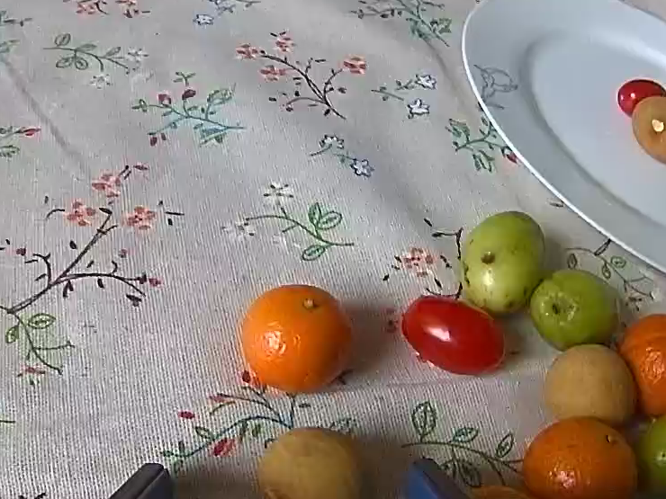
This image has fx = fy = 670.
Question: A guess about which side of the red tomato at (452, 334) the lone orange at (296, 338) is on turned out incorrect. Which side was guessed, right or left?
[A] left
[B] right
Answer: B

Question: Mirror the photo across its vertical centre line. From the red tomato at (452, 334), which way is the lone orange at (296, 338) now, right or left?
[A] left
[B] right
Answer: B

